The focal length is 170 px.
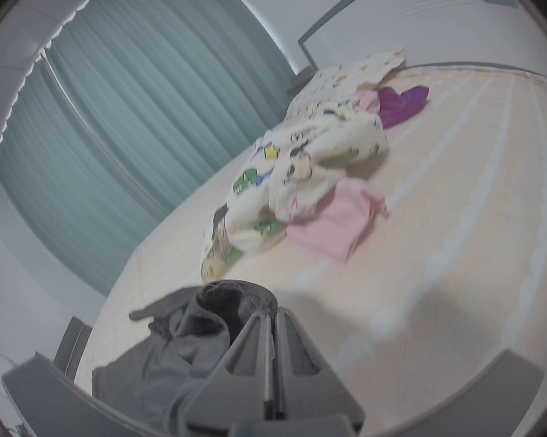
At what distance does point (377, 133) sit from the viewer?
0.176 metres

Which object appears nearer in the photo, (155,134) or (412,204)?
(412,204)

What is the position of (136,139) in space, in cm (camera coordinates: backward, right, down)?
(-107.1, -112.7, -66.8)

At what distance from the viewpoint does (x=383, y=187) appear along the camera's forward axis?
0.180 m

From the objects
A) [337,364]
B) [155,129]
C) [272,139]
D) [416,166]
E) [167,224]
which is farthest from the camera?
[155,129]

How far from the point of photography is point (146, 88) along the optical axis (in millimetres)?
929

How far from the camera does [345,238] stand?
14.7 cm

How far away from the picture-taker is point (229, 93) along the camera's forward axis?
117.0cm

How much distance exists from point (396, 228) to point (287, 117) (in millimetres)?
1153

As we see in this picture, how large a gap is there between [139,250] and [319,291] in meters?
1.245

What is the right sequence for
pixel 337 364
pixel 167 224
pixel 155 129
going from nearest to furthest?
pixel 337 364
pixel 167 224
pixel 155 129

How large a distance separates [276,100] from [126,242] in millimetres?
2001

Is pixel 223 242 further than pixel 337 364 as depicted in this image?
Yes

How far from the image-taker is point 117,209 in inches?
48.36

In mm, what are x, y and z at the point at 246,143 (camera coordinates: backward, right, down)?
(-1390, -236, -657)

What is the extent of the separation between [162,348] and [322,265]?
23.9cm

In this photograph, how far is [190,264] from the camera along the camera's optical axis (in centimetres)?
32.4

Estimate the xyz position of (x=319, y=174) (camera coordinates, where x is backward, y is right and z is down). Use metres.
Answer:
(-0.151, 0.043, -0.041)

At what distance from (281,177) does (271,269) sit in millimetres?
104

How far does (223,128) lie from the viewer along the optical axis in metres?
1.283

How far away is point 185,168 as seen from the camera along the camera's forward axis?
4.317 ft

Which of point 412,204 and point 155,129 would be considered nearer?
point 412,204
